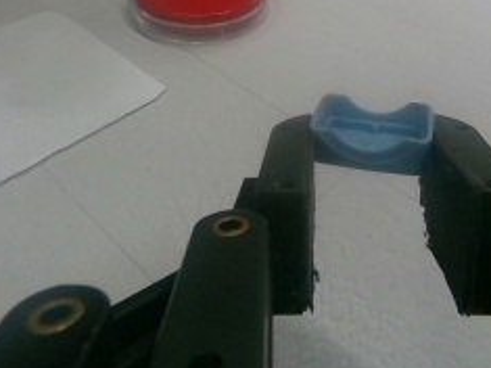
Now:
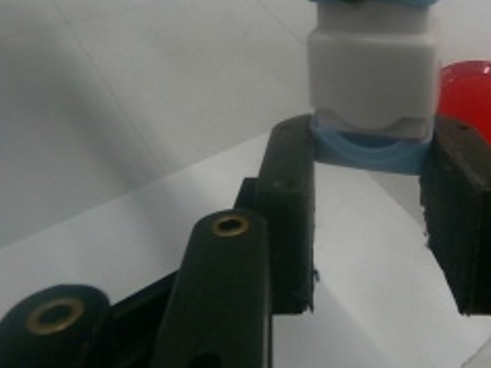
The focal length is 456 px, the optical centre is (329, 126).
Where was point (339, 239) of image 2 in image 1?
[60, 67]
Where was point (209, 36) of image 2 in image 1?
out of view
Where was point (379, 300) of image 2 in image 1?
[80, 92]
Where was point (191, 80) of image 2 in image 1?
out of view
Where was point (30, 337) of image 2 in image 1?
on the gripper
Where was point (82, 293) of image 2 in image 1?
on the gripper
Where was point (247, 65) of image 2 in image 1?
out of view
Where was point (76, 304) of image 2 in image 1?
on the gripper
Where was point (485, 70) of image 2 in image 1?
out of view
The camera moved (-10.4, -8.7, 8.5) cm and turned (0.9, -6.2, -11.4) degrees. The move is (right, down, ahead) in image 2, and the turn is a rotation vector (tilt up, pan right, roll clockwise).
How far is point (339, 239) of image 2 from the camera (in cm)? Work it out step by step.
In image 1: (60, 67)
Lens distortion: small
Corrected for the turn = (60, 67) rotated by (-0.9, 6.2, 11.4) degrees = (138, 33)
Parallax in y = 33 - 239 = -206 px
Pixels from centre = 33 - 126 = -93 px
Depth = (focal length * move down - pixels from centre * move ahead) / parallax = (456 * (-8.7) - (-93) * 8.5) / (-206) = (-3967.2 - (-790.5)) / (-206) = -3176.7 / (-206) = 15.4 cm
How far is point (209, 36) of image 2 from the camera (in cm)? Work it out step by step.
In image 1: out of view, so can't triangulate
Depth by eye ~ 21.8 cm
